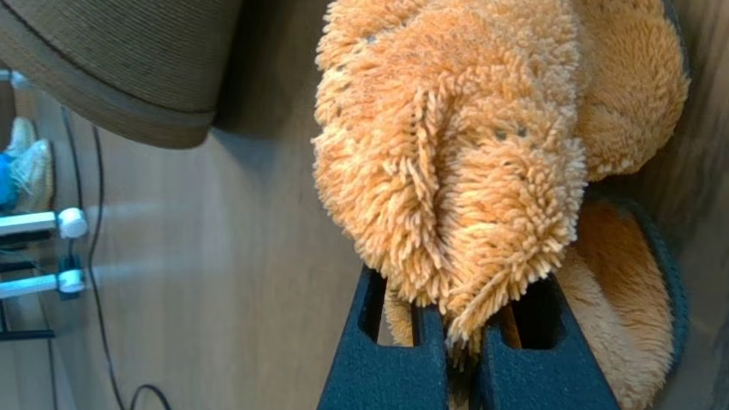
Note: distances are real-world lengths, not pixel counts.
The Euclidean distance from point (492, 121) to point (556, 361) measures 1.5 in.
By my estimate, point (93, 182) is 35.7 in from the camera.
From where the picture was taken, point (556, 361) is about 3.1 in away.
In this image, the depth of point (721, 99) is roughly 5.5 in.
